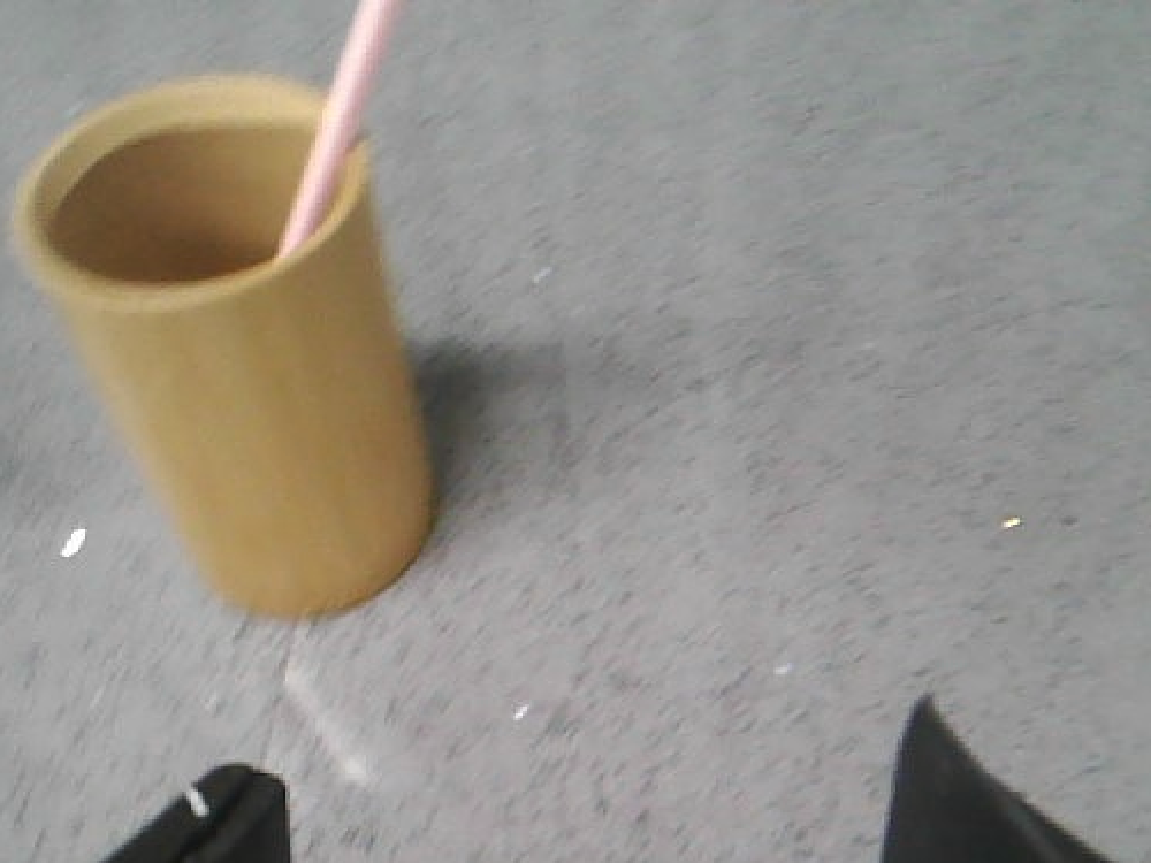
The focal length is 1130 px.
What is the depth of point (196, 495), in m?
0.30
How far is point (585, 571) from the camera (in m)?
0.35
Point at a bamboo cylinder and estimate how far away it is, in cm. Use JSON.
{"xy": [254, 392], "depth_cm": 26.9}
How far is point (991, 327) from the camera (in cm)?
39.9
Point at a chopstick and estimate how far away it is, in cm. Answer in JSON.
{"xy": [341, 130], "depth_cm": 26.3}
